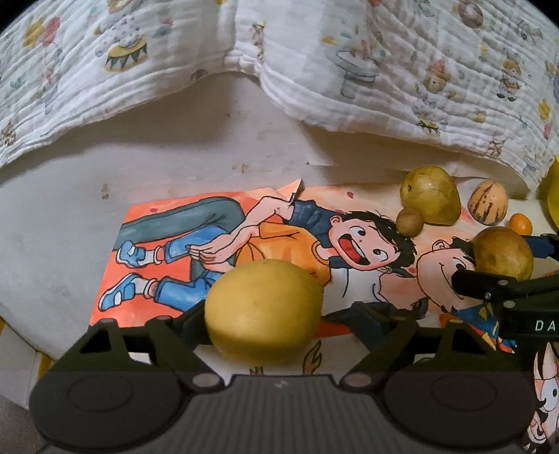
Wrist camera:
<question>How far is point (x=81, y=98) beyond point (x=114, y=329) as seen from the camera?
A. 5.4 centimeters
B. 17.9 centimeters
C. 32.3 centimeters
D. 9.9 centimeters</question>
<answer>A. 5.4 centimeters</answer>
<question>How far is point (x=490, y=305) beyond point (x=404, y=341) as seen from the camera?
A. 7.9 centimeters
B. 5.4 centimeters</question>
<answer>A. 7.9 centimeters</answer>
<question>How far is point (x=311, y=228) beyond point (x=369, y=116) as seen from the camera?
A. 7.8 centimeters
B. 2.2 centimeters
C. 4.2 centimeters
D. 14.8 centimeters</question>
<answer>A. 7.8 centimeters</answer>
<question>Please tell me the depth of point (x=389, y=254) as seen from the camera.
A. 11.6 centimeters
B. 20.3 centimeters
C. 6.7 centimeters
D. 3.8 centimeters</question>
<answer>B. 20.3 centimeters</answer>
